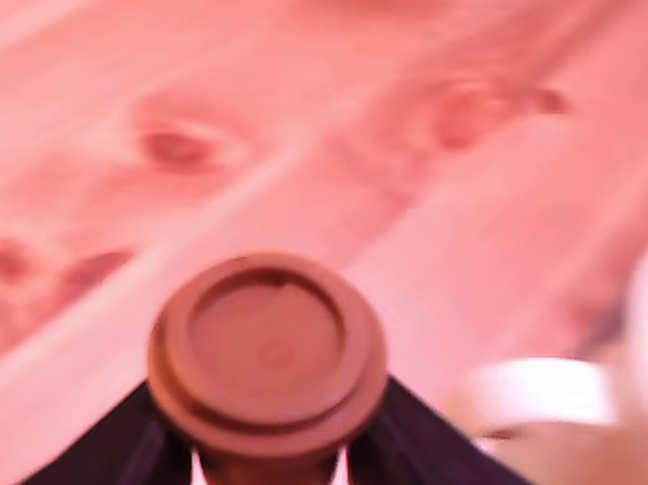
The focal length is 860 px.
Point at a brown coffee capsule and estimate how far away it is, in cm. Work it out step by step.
Pixel: (266, 362)
Edges: (147, 357), (386, 357)
Apparent size = 386 - 147 = 239 px
Actual size ≈ 2.9 cm
Distance = focal length · actual size / apparent size = 860 · 2.9 / 239 = 10.4 cm
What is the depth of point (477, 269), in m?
0.278
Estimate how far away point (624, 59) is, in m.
0.352
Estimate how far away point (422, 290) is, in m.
0.270
